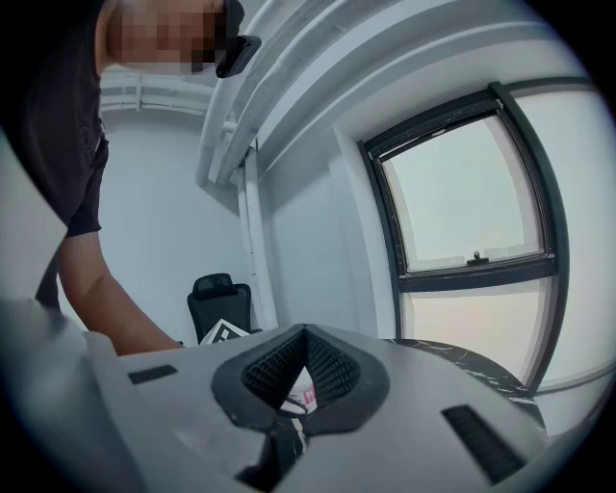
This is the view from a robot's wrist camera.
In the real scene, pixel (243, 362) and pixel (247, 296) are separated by 1.077 metres, point to point.
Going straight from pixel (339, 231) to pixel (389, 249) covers 0.303 metres.
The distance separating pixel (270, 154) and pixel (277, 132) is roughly 0.220 metres.
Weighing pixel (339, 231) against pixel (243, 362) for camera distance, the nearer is pixel (243, 362).
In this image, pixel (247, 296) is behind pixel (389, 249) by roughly 0.288 metres.
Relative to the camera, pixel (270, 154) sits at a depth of 1.015 metres.
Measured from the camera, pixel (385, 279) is 0.670 metres away.
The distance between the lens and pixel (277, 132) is 0.818 metres.
